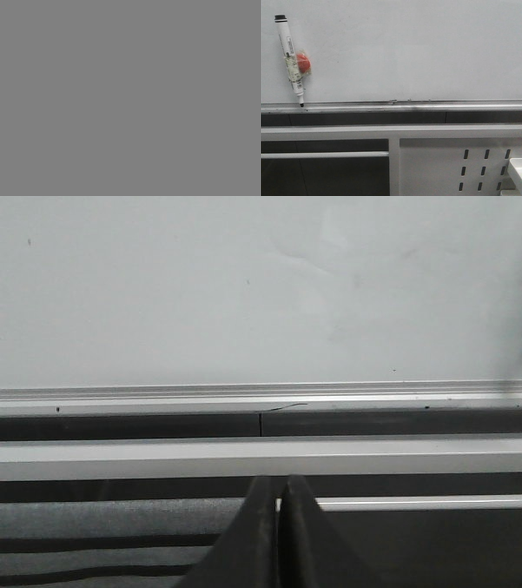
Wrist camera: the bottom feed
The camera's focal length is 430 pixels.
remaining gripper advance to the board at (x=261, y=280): 12 cm.
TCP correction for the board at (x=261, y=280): Left 1 cm, up 5 cm.
